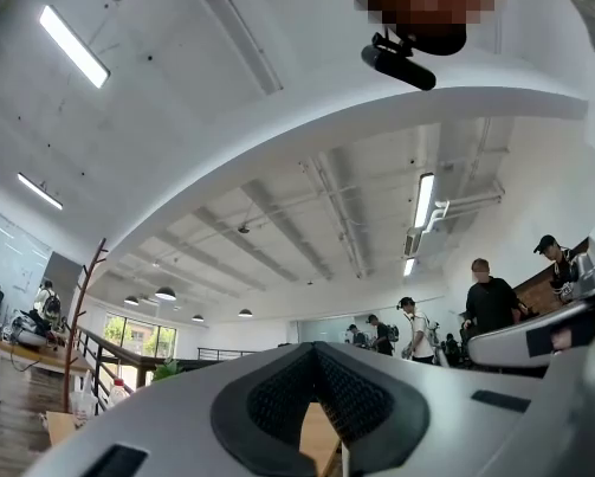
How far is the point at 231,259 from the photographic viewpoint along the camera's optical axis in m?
5.45

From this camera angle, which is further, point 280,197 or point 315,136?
point 280,197

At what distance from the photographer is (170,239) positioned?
4.27 m

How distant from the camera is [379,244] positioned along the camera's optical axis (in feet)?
14.73

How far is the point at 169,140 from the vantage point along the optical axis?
230.6 centimetres

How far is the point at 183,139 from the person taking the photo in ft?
7.64

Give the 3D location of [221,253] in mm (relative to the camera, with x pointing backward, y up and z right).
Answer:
(-5148, -430, -2257)

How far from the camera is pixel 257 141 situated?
1.05 m

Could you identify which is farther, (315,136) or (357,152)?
(357,152)

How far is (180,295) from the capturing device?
6268 millimetres

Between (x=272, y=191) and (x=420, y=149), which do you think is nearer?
(x=420, y=149)

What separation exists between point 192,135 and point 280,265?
14.865 feet

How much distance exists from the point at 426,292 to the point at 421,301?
330mm

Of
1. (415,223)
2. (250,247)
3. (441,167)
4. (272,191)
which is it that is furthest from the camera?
(250,247)

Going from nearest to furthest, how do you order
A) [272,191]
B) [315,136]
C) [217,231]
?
[315,136]
[272,191]
[217,231]

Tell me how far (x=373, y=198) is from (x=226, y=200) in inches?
111.98

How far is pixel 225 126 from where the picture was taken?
7.373 feet

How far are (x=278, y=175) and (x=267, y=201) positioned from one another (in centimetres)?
65.3

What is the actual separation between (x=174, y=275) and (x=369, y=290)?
6.67 metres

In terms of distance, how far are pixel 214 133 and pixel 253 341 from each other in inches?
257.59

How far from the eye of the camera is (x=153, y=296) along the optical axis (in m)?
5.77

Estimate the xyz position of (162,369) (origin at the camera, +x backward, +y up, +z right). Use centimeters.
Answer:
(-55.5, -54.4, -59.6)

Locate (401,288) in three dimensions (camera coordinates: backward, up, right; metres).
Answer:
(-5.311, -1.639, 3.513)
